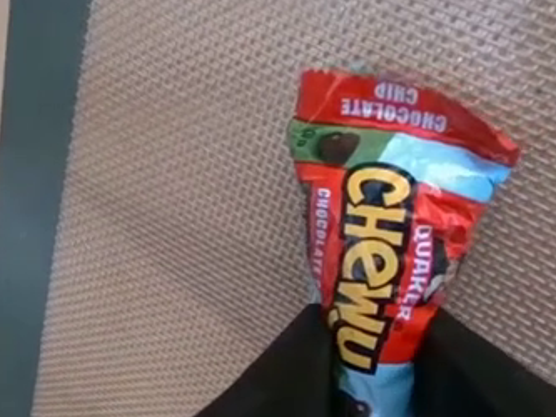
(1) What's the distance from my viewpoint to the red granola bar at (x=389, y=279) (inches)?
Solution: 3.4 inches.
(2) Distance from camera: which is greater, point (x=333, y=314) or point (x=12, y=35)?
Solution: Point (x=12, y=35).
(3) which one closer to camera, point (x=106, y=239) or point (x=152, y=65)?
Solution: Point (x=152, y=65).
